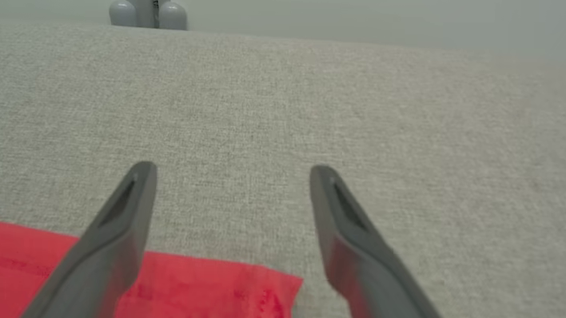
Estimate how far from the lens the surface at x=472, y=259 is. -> Maybe 16.0 cm.
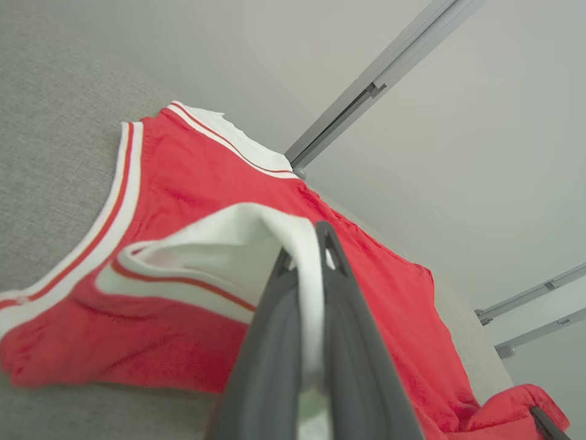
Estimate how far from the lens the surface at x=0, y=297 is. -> Maybe 13.0 cm.
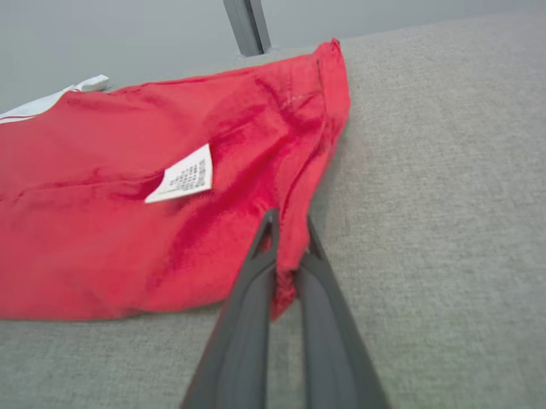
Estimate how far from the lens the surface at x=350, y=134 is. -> Maybe 16.0 cm.
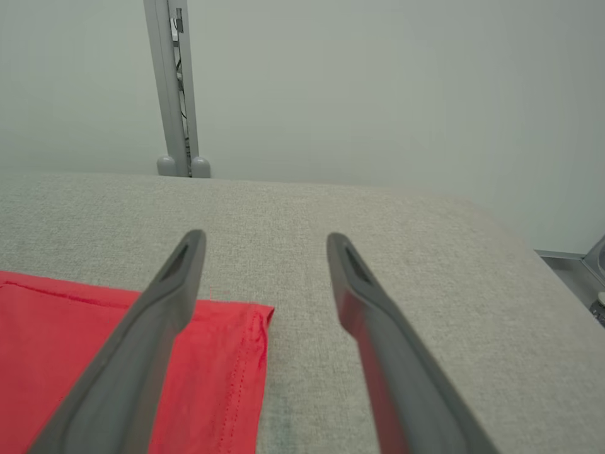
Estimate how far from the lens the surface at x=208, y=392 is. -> Maybe 15.6 cm.
